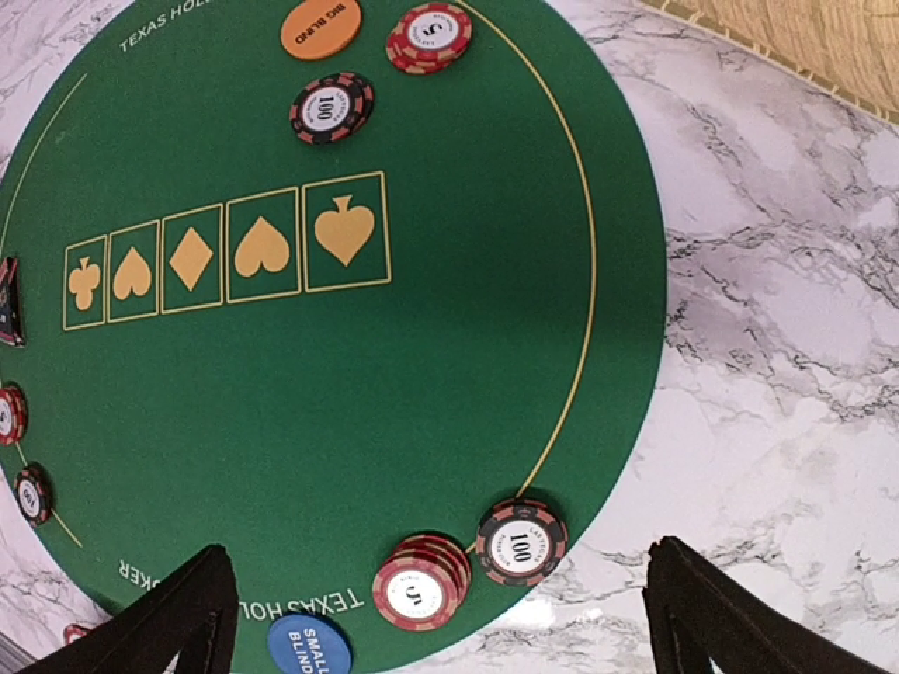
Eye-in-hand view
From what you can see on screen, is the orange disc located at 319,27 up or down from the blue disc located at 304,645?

Up.

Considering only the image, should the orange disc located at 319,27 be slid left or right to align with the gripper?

Right.

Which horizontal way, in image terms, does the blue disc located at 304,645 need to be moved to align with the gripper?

Right.

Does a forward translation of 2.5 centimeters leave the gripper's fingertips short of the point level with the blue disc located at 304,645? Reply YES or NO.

YES.

